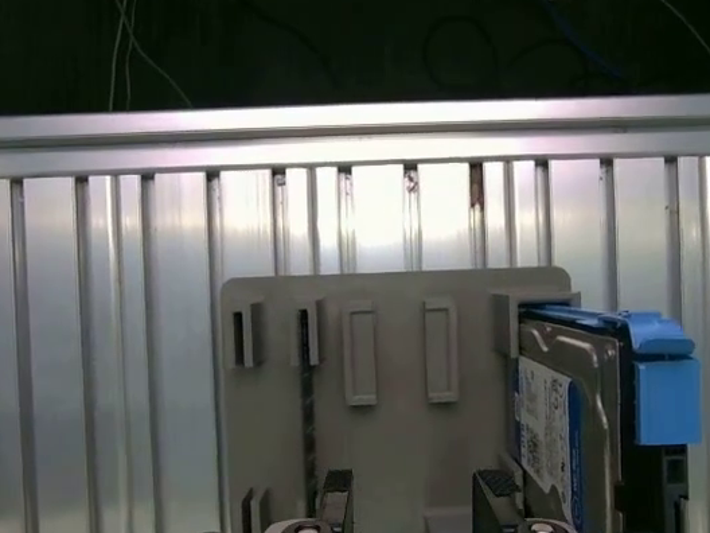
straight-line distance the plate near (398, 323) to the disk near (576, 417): 13.2 centimetres
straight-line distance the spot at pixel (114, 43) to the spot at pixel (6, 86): 25.6 centimetres
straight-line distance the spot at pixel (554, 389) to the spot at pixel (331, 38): 111.5 centimetres
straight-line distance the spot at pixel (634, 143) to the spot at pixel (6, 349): 40.3 centimetres
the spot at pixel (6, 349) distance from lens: 33.0 centimetres
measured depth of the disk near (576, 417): 19.6 centimetres
